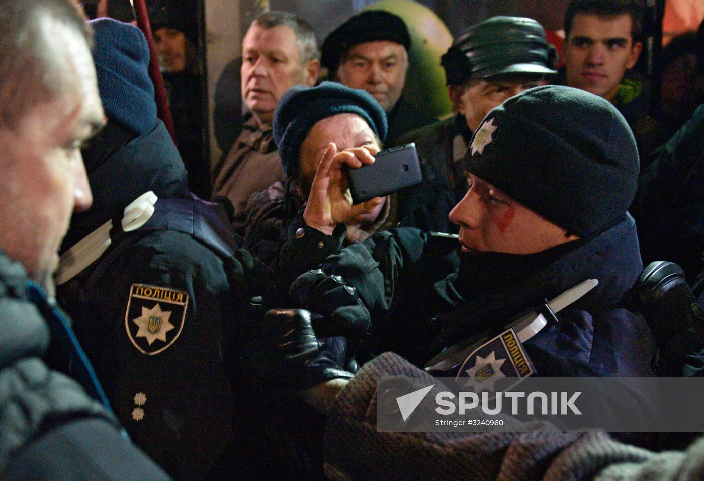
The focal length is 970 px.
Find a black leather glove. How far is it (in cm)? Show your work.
Pixel: (298, 351)
Edge pixels: (262, 333), (351, 377)
Apparent span = √((351 - 262)² + (377 - 333)²) = 99 px
Real span ≈ 13.6 cm
Depth = focal length × real span / apparent span = 970 × 13.6 / 99 = 133.3 cm
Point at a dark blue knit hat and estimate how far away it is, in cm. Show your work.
Pixel: (559, 157)
Edge pixels: (481, 123), (635, 189)
Apparent span = √((635 - 481)² + (189 - 123)²) = 168 px
Real span ≈ 22.7 cm
Depth = focal length × real span / apparent span = 970 × 22.7 / 168 = 131.1 cm
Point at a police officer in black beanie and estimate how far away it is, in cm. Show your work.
Pixel: (505, 251)
Edge pixels: (279, 361), (634, 186)
Apparent span = √((634 - 279)² + (361 - 186)²) = 396 px
Real span ≈ 54.5 cm
Depth = focal length × real span / apparent span = 970 × 54.5 / 396 = 133.5 cm
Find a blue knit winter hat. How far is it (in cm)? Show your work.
Pixel: (124, 75)
Edge pixels: (109, 18), (140, 134)
Apparent span = √((140 - 109)² + (134 - 18)²) = 120 px
Real span ≈ 17.2 cm
Depth = focal length × real span / apparent span = 970 × 17.2 / 120 = 139.0 cm
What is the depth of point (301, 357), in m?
1.307
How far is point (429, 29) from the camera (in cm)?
249.1
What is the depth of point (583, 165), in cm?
130.1
